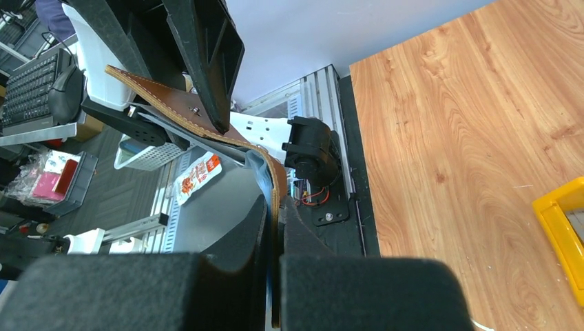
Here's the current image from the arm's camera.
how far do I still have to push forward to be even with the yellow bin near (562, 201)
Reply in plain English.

Measured along the approach axis, the fingertips are short of the yellow bin by 10.8 cm.

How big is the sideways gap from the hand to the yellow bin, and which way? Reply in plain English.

I need to move sideways to line up with the yellow bin, and the move is 32.6 cm right.

